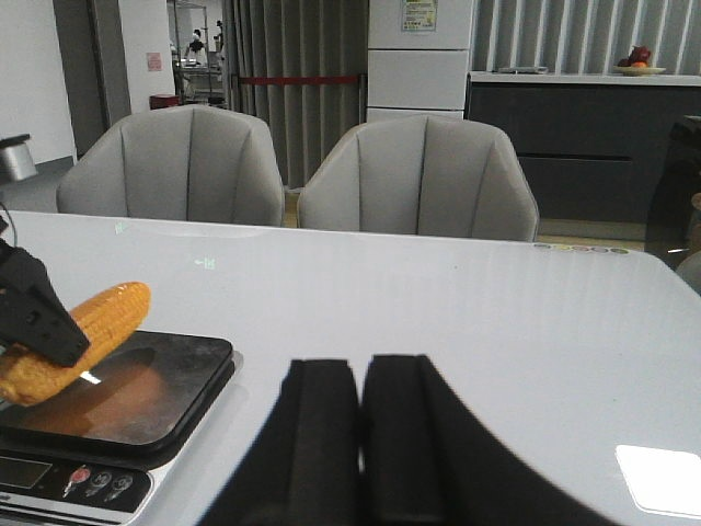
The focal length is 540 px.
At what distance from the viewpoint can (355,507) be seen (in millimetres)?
71

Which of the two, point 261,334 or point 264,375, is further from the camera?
point 261,334

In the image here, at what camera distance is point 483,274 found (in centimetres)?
73.0

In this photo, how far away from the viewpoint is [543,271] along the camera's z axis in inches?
29.32

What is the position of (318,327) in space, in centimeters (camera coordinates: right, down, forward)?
(-3.2, 8.3, 58.2)

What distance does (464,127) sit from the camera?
3.747 ft

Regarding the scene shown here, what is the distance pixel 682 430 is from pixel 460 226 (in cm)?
72.1

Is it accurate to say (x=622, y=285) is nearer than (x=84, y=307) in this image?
No

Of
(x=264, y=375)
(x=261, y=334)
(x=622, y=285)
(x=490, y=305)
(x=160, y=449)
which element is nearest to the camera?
(x=160, y=449)

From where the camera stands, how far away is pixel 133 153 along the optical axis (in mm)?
1210

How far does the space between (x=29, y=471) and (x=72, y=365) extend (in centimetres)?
6.9

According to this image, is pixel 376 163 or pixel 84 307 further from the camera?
pixel 376 163

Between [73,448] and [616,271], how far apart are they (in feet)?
2.236

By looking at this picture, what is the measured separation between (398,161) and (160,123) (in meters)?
0.545

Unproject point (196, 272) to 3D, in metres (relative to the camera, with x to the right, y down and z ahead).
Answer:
(-0.203, 0.030, 0.727)

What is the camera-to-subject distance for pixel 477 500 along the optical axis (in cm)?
6.8

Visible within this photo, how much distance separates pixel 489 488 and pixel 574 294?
0.660 meters

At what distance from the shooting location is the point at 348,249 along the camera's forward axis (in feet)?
2.689

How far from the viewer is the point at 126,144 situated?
47.55 inches

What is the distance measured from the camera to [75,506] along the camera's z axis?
318mm

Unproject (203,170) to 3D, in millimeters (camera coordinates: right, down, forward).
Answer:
(-326, -181, 1224)

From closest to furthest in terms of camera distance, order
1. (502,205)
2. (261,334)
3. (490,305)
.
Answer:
(261,334), (490,305), (502,205)

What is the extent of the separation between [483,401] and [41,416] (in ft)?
1.108
